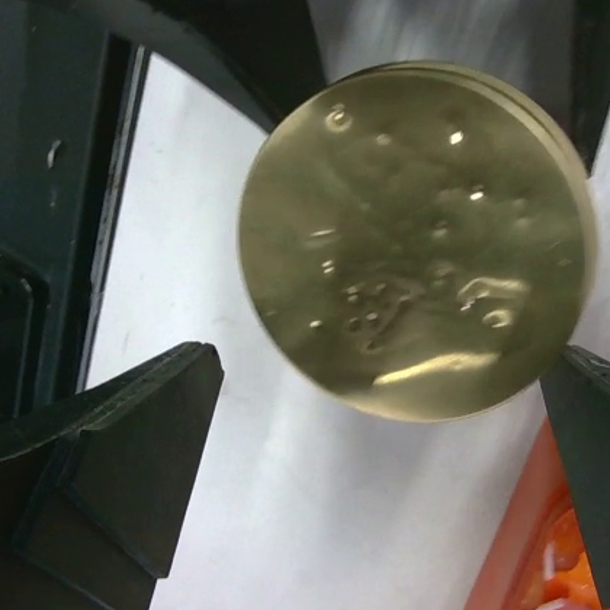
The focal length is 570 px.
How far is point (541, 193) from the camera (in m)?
0.115
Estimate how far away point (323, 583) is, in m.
0.250
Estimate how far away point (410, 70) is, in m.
0.118
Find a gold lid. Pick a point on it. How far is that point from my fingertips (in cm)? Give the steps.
Where the fingertips would meet: pixel (367, 349), depth: about 14.9 cm
Gold lid: pixel (419, 241), depth: about 12.6 cm
Forward = object depth - fingertip depth = 12.6 - 14.9 = -2.3 cm
Right of the fingertips: about 1.2 cm
Down from the fingertips: about -2.6 cm
Total distance = sqrt(forward^2 + right^2 + down^2) = sqrt((-2.3)^2 + 1.2^2 + (-2.6)^2) = 3.7 cm
